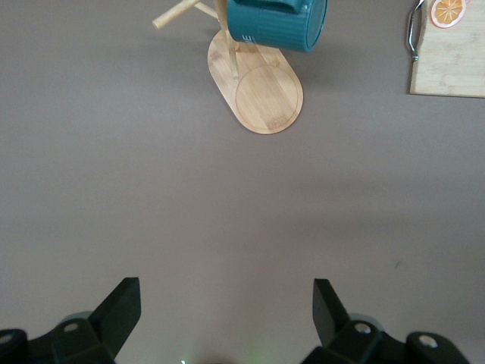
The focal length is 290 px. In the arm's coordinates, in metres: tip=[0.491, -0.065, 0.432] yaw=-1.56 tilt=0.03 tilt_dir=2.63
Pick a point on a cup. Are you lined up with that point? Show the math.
Cup: at (276, 24)
Spot straight below the gripper: (243, 190)
Gap right in the image ≈ 0.046 m
Gap up in the image ≈ 0.219 m
Image right, in the arm's axes = (cos(yaw), sin(yaw)) = (cos(-1.56), sin(-1.56)) = (0.011, -1.000)
Image up, in the arm's axes = (-sin(yaw), cos(yaw)) = (1.000, 0.011)
Move = gap right × image right + gap up × image up = 0.046 × (0.011, -1.000) + 0.219 × (1.000, 0.011) = (0.220, -0.044) m
Goal = tip + move = (0.491, -0.065) + (0.220, -0.044) = (0.711, -0.109) m
Distance to move = √(0.220² + (-0.044)²) = 0.224 m
Lined up (within 0.02 m)? 0.224 ≥ 0.02, so no
